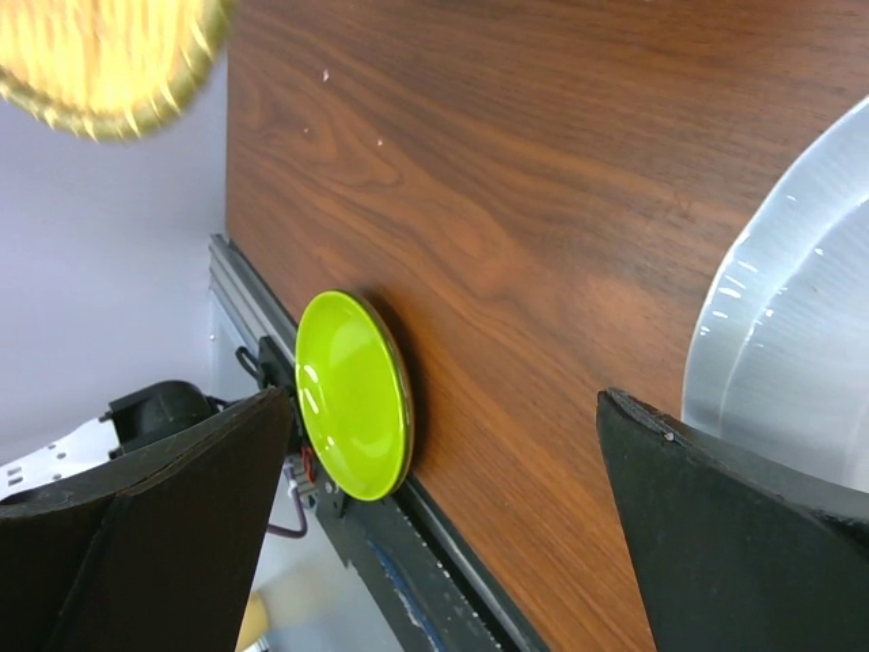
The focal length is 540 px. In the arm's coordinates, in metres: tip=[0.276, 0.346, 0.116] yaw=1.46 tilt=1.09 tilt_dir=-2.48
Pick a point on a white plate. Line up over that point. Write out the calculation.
White plate: at (777, 372)
Where the gripper would land: (650, 351)
Error right in the picture ≈ 0.062 m
Error up in the picture ≈ 0.011 m (measured in the arm's xy plane; from this camera angle, the point appears below the landing spot)
Picture right, in the arm's axes = (cos(yaw), sin(yaw)) = (cos(1.46), sin(1.46)) = (0.111, 0.994)
Picture up, in the arm's axes = (-sin(yaw), cos(yaw)) = (-0.994, 0.111)
Move = error right · picture right + error up · picture up = 0.062 · (0.111, 0.994) + 0.011 · (-0.994, 0.111) = (-0.004, 0.063) m
New position = tip + move = (0.276, 0.346) + (-0.004, 0.063) = (0.272, 0.409) m
Length of the move = √((-0.004)² + 0.063²) = 0.063 m
Lined up before the move (within 0.02 m)? 0.063 ≥ 0.02, so no
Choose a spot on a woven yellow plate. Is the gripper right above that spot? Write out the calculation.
Woven yellow plate: at (101, 68)
Where the gripper would land: (650, 351)
Error right in the picture ≈ -0.073 m
Error up in the picture ≈ 0.092 m
Picture right, in the arm's axes = (cos(yaw), sin(yaw)) = (cos(1.46), sin(1.46)) = (0.111, 0.994)
Picture up, in the arm's axes = (-sin(yaw), cos(yaw)) = (-0.994, 0.111)
Move = error right · picture right + error up · picture up = -0.073 · (0.111, 0.994) + 0.092 · (-0.994, 0.111) = (-0.100, -0.062) m
New position = tip + move = (0.276, 0.346) + (-0.100, -0.062) = (0.176, 0.284) m
Length of the move = √((-0.100)² + (-0.062)²) = 0.118 m
Lined up (within 0.02 m)? 0.118 ≥ 0.02, so no
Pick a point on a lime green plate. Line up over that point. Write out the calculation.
Lime green plate: at (350, 376)
Where the gripper would land: (650, 351)
Error right in the picture ≈ -0.240 m
Error up in the picture ≈ -0.061 m
Picture right, in the arm's axes = (cos(yaw), sin(yaw)) = (cos(1.46), sin(1.46)) = (0.111, 0.994)
Picture up, in the arm's axes = (-sin(yaw), cos(yaw)) = (-0.994, 0.111)
Move = error right · picture right + error up · picture up = -0.240 · (0.111, 0.994) + (-0.061) · (-0.994, 0.111) = (0.034, -0.245) m
New position = tip + move = (0.276, 0.346) + (0.034, -0.245) = (0.310, 0.101) m
Length of the move = √(0.034² + (-0.245)²) = 0.247 m
Lined up before the move (within 0.02 m)? 0.247 ≥ 0.02, so no
